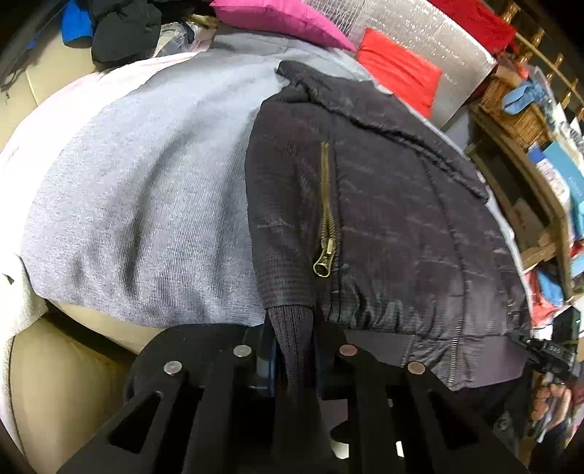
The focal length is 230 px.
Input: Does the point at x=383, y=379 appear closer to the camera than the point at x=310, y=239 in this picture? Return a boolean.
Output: True
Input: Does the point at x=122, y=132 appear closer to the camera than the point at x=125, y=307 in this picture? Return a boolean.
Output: False
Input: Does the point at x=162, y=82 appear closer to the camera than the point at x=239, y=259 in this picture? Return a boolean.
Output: False
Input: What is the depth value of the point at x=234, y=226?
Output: 151 millimetres.
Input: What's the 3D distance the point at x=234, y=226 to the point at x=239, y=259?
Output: 24 millimetres.
